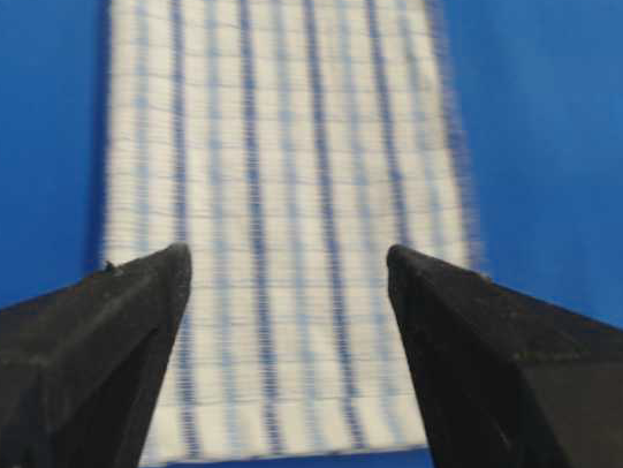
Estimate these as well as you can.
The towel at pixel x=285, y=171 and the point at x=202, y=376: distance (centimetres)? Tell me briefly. They're about 8.2 cm apart.
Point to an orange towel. This photo doesn't show any orange towel.
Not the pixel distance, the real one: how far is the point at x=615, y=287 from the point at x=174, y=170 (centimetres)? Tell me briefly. roughly 17.6 cm
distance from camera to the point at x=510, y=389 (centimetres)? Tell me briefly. Approximately 9.4 cm.
